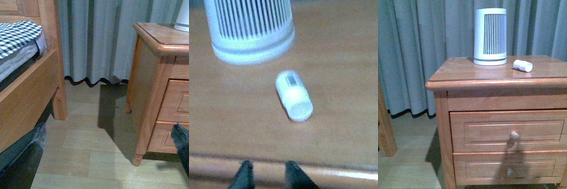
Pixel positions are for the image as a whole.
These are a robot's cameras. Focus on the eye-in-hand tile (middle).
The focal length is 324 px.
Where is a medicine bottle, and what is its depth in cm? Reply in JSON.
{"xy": [293, 96], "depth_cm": 36.4}
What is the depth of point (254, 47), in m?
0.48
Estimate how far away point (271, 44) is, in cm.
48.9
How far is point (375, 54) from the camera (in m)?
0.47
